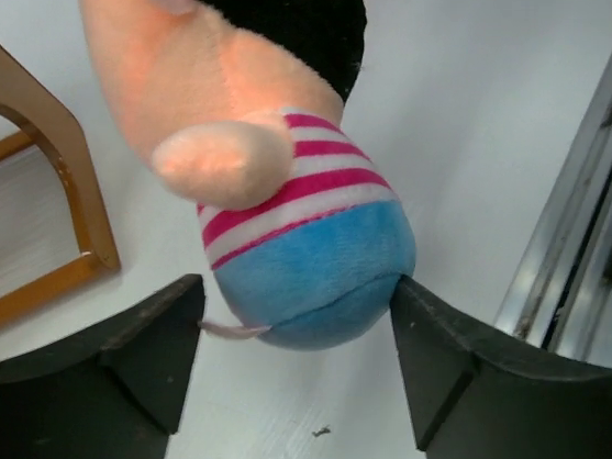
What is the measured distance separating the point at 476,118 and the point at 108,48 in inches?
12.38

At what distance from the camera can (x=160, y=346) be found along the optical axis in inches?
4.24

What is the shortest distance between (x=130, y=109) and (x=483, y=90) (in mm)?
328

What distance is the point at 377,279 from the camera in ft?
0.427

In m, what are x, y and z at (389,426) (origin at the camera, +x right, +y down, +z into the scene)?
(0.056, 0.132, 0.283)

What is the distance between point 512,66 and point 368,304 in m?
0.341

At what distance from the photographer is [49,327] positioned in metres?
0.359

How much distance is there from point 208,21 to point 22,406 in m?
0.110

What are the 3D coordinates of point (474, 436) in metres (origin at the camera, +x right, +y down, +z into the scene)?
(0.029, 0.035, 0.072)

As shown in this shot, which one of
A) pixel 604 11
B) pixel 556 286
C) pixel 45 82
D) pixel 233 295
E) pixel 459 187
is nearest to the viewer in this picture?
pixel 233 295

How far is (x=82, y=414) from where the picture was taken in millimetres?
72

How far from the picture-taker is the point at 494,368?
68 mm

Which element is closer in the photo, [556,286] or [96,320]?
[556,286]

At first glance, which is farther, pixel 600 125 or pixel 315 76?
pixel 600 125

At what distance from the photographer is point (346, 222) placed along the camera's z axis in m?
0.125

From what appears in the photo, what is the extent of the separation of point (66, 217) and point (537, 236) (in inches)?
15.90

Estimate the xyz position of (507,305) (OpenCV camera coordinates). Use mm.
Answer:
(142, 54, 300)

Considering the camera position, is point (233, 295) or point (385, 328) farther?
point (385, 328)

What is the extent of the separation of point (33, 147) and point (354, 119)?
32.3cm

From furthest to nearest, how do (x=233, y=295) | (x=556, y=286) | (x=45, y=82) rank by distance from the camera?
1. (x=45, y=82)
2. (x=556, y=286)
3. (x=233, y=295)

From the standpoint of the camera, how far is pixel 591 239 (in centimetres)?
31.1

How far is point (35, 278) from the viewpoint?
380 millimetres

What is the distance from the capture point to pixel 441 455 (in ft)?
0.296
